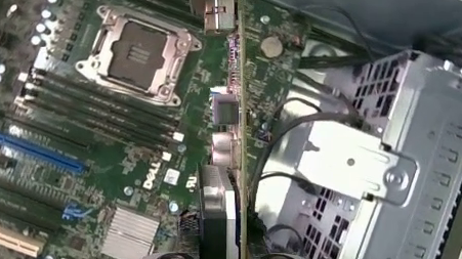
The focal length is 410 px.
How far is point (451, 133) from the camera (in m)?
0.301
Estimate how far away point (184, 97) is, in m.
0.377
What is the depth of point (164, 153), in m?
0.357
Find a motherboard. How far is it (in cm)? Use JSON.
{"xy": [75, 50], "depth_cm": 37.4}
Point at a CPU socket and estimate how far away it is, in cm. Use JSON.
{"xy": [138, 52], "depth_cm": 37.5}
